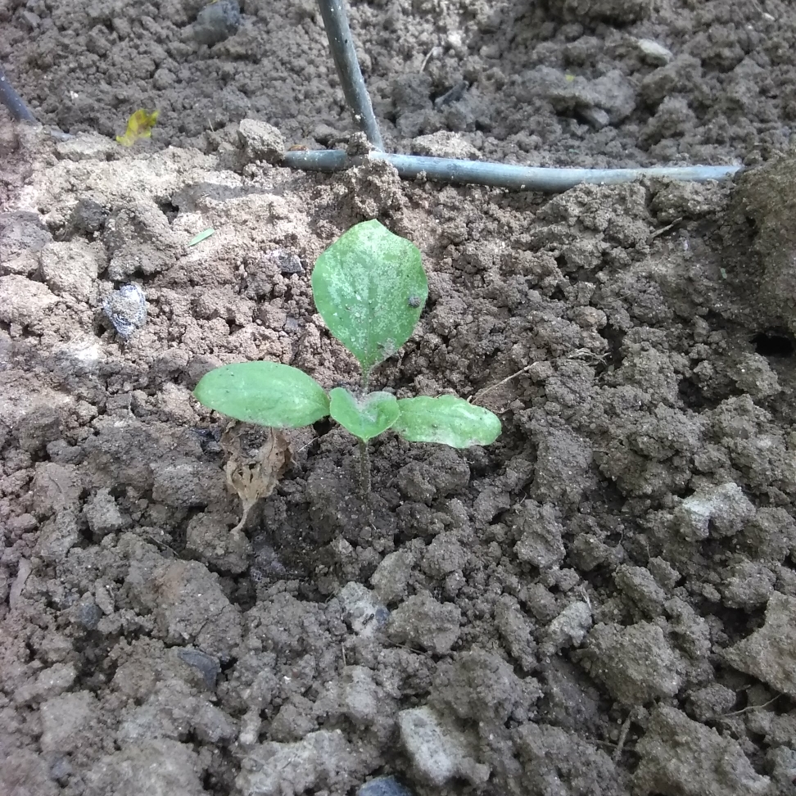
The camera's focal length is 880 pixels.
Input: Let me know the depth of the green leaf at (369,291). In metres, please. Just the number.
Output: 0.361
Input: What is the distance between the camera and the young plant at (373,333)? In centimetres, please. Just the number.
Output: 36.3
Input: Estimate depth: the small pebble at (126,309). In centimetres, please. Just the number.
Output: 43.7
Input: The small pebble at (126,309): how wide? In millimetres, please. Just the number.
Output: 22
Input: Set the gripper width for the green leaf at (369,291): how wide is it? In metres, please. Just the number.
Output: 0.046
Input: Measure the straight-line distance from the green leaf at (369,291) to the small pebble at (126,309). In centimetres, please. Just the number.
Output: 14.5
